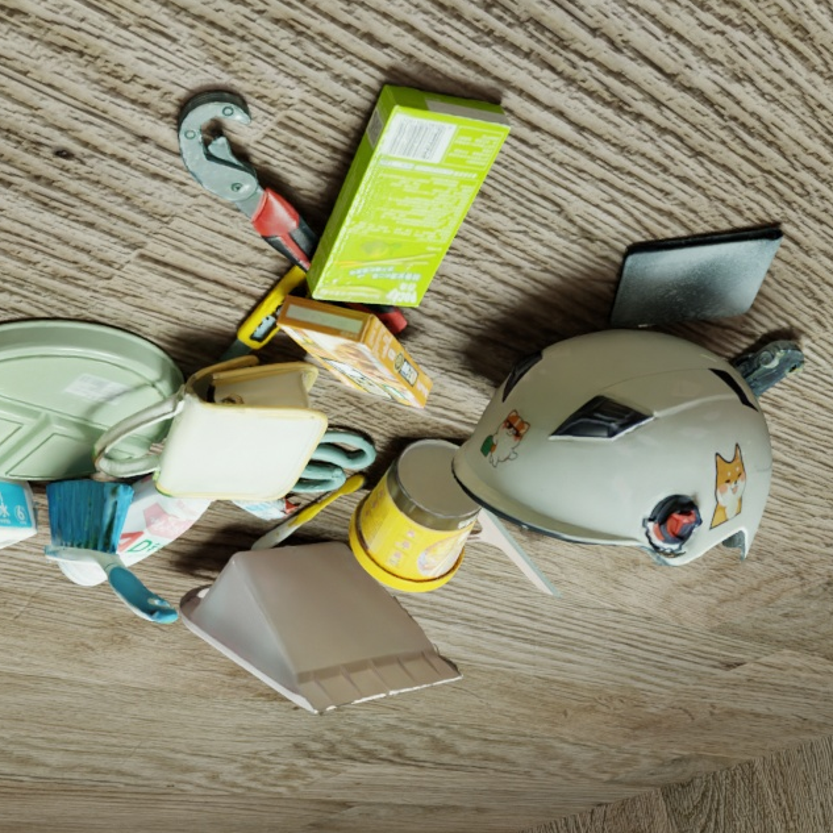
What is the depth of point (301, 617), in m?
1.223
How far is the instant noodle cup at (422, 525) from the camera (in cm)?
117.5
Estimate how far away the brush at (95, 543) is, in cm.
100.4
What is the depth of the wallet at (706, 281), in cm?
96.1
